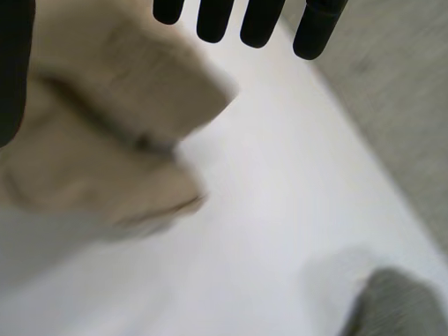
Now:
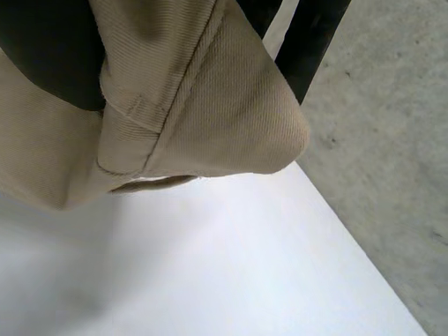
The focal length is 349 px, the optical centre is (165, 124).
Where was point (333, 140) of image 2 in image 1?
[366, 64]
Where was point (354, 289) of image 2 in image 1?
[375, 202]
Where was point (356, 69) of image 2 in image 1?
out of view
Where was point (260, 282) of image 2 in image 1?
[297, 186]
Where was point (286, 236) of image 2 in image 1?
[317, 151]
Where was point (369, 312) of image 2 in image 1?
[387, 221]
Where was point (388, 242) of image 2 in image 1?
[409, 163]
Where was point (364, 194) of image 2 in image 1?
[392, 118]
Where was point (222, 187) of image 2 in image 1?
[261, 103]
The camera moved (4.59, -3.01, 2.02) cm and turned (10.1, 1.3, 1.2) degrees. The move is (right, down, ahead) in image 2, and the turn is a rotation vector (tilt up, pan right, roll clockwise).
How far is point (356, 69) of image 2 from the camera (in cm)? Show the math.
Match in image 1: out of view, so can't triangulate
Depth ≈ 57.5 cm
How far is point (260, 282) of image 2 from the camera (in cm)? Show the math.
Match in image 1: (297, 186)
Lens distortion: small
Corrected for the turn = (297, 186) rotated by (-10.1, -1.3, -1.2) degrees = (296, 248)
Shift in x = 296 − 260 = 36 px
Pixels from centre = 296 − 165 = 131 px
Depth = (focal length × move right − pixels from centre × move ahead) ÷ shift = (349 × 4.59 − 131 × 2.02) ÷ 36 = (1601.91 − 264.62) ÷ 36 = 1337.29 ÷ 36 = 37.1 cm
